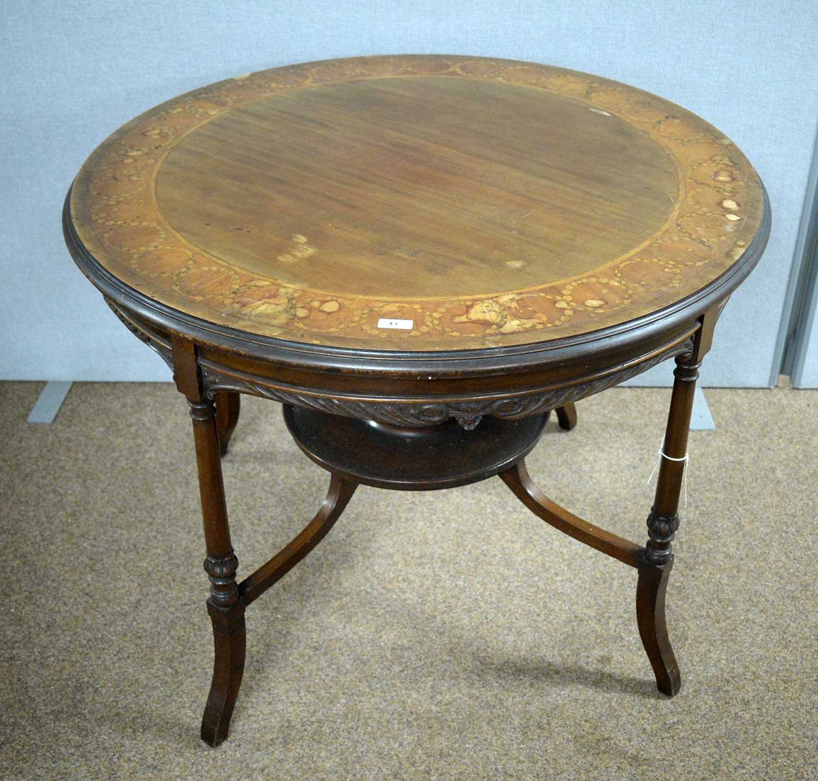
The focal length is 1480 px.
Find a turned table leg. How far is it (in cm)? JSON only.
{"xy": [217, 576], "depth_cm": 200.4}
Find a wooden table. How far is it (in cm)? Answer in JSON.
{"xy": [417, 282], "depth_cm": 178.3}
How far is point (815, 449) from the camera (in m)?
2.636
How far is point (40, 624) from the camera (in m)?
2.282
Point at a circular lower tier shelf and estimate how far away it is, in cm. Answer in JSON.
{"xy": [411, 448], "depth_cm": 210.0}
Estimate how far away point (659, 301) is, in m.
1.758
